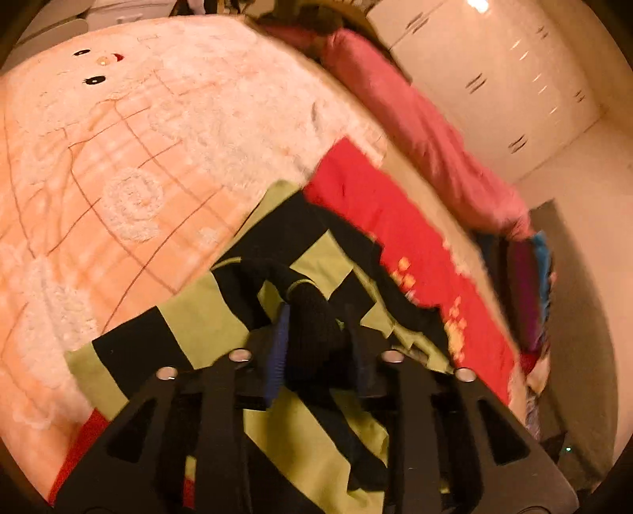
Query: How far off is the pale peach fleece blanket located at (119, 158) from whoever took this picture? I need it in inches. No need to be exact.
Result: 6
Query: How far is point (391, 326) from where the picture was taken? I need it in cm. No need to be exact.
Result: 24
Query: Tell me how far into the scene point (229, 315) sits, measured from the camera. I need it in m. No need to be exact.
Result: 0.13
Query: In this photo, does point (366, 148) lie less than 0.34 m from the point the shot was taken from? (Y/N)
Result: N
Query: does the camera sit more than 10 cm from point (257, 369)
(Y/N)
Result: N
